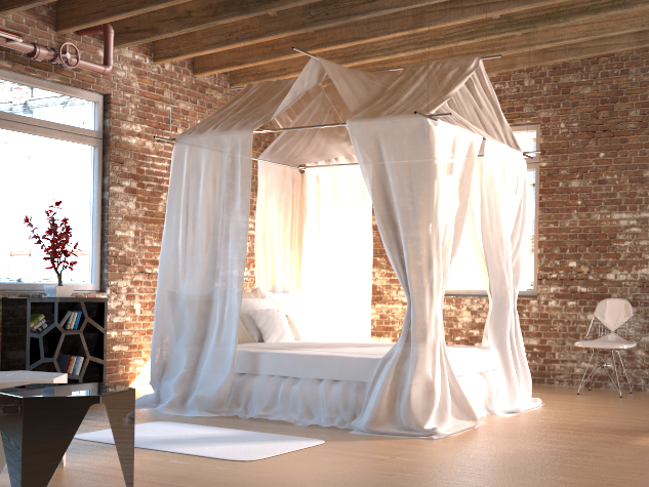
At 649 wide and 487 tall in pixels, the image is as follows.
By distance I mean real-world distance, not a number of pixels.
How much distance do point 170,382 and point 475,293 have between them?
3.93 meters

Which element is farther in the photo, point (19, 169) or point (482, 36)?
point (482, 36)

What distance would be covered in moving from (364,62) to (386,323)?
114 inches

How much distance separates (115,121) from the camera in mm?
8427

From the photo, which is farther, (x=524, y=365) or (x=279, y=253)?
(x=279, y=253)

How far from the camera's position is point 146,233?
8727mm

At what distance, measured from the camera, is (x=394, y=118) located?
240 inches

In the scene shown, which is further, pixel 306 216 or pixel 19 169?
pixel 306 216

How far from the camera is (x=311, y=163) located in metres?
8.60

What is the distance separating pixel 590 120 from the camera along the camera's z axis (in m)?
8.95

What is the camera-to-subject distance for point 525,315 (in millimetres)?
9194

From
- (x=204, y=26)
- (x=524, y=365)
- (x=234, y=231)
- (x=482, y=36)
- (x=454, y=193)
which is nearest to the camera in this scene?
(x=454, y=193)

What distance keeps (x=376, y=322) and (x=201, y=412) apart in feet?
12.6

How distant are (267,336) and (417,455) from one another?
99.1 inches

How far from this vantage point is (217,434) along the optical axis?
578 cm

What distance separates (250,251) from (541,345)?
3.34 m

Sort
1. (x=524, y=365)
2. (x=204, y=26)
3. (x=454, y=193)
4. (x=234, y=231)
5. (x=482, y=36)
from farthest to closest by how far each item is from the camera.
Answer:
(x=482, y=36), (x=204, y=26), (x=524, y=365), (x=234, y=231), (x=454, y=193)

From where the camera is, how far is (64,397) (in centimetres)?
383

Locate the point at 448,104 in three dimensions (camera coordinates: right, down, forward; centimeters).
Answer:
(99, -111, 724)

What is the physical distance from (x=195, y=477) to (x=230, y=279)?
2421mm

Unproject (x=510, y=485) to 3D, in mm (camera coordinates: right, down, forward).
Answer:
(915, 1186, 4347)

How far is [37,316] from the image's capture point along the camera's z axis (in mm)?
7324

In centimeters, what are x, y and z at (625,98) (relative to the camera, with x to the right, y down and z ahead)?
(293, -141, 877)
